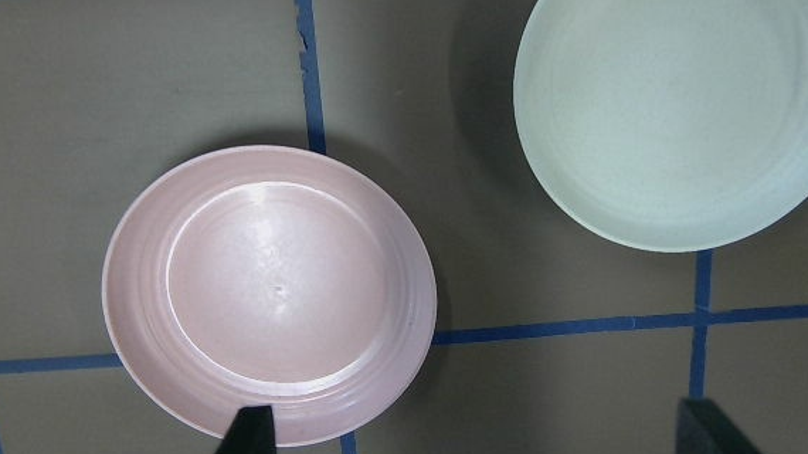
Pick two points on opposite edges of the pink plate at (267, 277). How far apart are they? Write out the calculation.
Physical size: about 19.6 cm
Edge pixels: (105, 268), (434, 320)
Apparent size = sqrt((434 - 105)^2 + (320 - 268)^2) = 333 px
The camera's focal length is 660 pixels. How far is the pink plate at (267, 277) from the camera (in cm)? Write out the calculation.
Distance from the camera = focal length * physical size / apparent size = 660 * 19.6 / 333 = 38.8 cm
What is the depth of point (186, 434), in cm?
43.3
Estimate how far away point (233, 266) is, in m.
0.395
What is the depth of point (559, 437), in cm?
43.3
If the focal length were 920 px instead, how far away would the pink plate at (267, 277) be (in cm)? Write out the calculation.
Distance from the camera = focal length * physical size / apparent size = 920 * 19.6 / 333 = 54.2 cm
